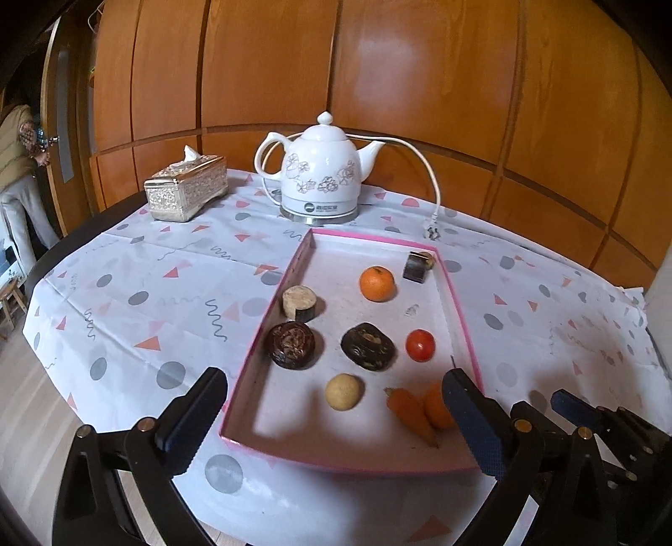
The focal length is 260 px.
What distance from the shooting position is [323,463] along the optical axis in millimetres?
153

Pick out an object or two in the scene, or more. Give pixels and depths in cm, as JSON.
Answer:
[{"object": "patterned tablecloth", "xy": [126, 294], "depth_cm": 26.9}, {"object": "pink-rimmed tray", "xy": [294, 269], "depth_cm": 30.3}, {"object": "tomato", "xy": [420, 345], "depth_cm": 22.0}, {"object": "carrot", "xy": [411, 413], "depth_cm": 17.4}, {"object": "tangerine", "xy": [377, 284], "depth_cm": 27.3}]

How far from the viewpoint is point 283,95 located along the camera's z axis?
458 mm

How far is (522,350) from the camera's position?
25.1 centimetres

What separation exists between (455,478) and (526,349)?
0.199 meters

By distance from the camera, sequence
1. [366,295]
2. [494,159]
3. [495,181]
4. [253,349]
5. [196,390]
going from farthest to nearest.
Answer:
1. [495,181]
2. [494,159]
3. [366,295]
4. [253,349]
5. [196,390]

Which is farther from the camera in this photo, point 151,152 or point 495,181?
point 151,152

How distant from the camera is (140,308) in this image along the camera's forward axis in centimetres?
25.4

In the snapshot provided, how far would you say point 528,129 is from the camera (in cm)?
34.2

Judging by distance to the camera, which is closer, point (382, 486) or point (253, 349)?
point (382, 486)

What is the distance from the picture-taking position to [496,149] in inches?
15.81

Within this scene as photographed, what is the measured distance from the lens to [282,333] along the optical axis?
0.706 ft

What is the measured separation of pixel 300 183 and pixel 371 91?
270 millimetres

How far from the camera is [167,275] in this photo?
1.011ft

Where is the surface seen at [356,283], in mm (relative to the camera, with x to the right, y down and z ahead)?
(28, -11, 317)

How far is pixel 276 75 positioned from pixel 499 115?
49.6cm

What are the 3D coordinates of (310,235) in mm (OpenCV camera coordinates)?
(-34, -80, 360)

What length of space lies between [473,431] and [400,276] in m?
0.276
